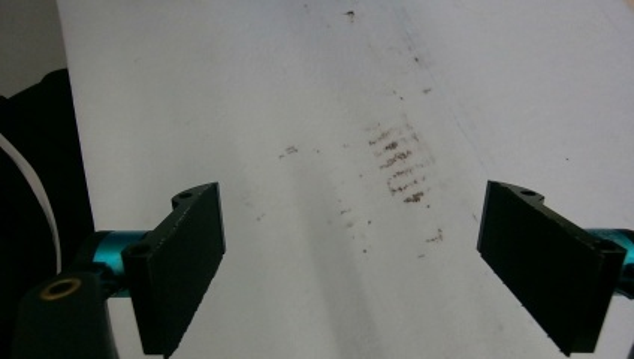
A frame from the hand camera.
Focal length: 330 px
**Question:** Quick check: how far is the surface at column 319, row 334 from the surface at column 401, row 123?
**Answer:** Roughly 17.5 cm in a straight line.

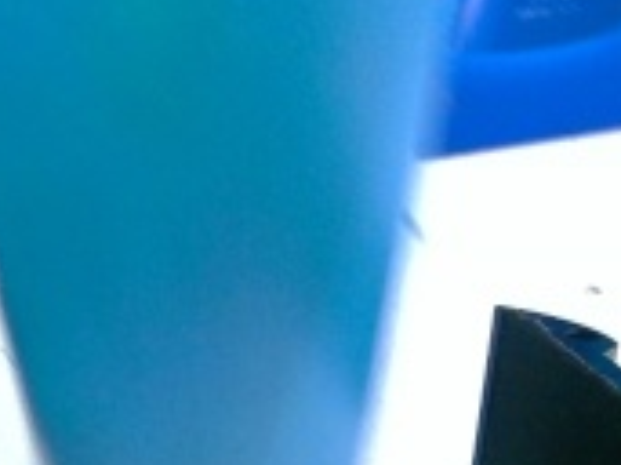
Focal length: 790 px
**Question:** Quick check: how far is the surface at column 586, row 426 from the surface at column 375, row 455?
**Answer:** Roughly 14.8 cm in a straight line.

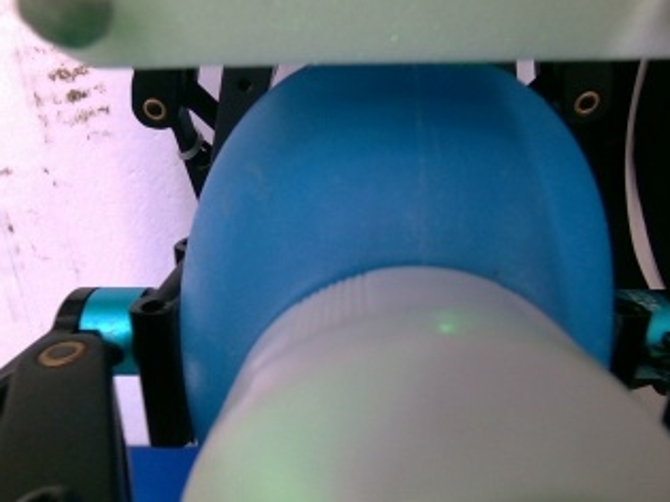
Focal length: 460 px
**Question:** Quick check: how far is the surface at column 371, row 288 from the surface at column 137, row 124?
**Answer:** Roughly 21.4 cm in a straight line.

